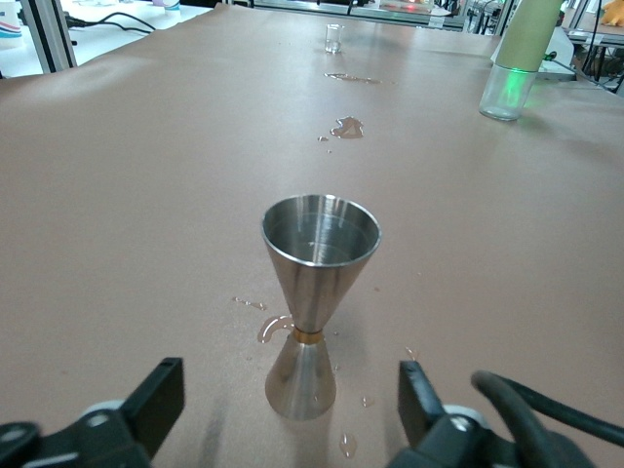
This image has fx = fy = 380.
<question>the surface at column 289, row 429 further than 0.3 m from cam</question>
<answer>no</answer>
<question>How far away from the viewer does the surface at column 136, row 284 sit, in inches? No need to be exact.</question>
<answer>11 in, roughly.</answer>
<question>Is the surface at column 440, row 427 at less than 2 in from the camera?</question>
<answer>no</answer>
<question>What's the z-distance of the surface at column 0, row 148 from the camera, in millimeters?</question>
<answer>416 mm or so.</answer>
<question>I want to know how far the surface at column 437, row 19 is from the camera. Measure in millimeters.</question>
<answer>Maybe 2106 mm.</answer>
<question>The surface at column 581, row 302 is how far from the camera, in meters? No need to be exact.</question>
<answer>Maybe 0.30 m.</answer>
